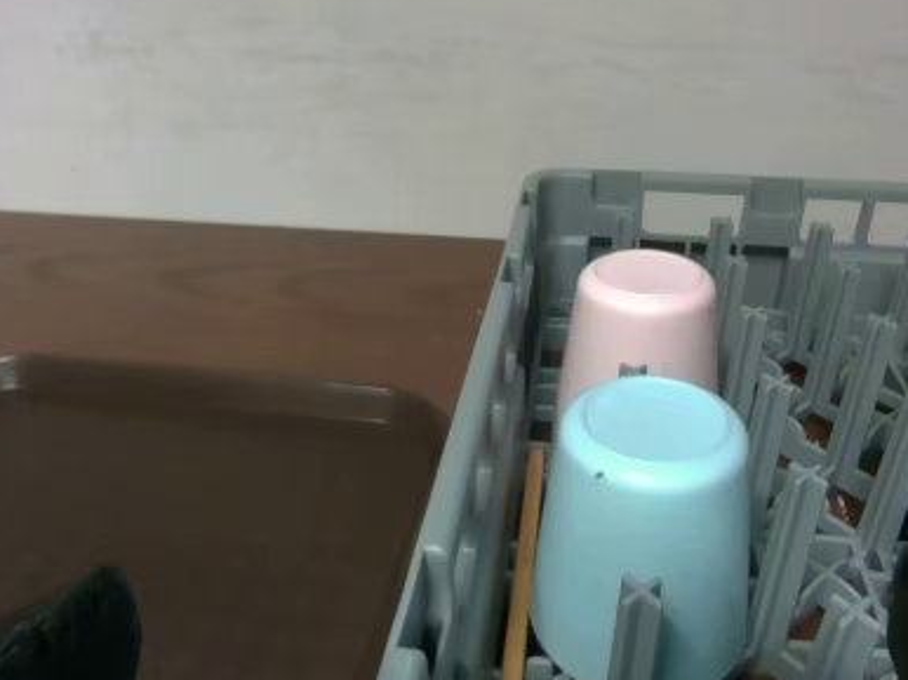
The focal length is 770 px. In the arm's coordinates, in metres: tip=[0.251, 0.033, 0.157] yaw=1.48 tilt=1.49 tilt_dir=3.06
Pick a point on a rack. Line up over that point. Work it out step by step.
Rack: at (551, 198)
Where the gripper would land: below the image
Offset right in the image ~ 0.027 m
Offset up in the image ~ 0.383 m
Image right, in the arm's axes = (cos(yaw), sin(yaw)) = (cos(1.48), sin(1.48)) = (0.091, 0.996)
Image up, in the arm's axes = (-sin(yaw), cos(yaw)) = (-0.996, 0.091)
Move = offset right * image right + offset up * image up = 0.027 * (0.091, 0.996) + 0.383 * (-0.996, 0.091) = (-0.379, 0.062) m
Goal = tip + move = (0.251, 0.033) + (-0.379, 0.062) = (-0.128, 0.095) m
Length of the move = sqrt((-0.379)**2 + 0.062**2) = 0.384 m
Lined up already (within 0.02 m)? 0.384 >= 0.02, so no
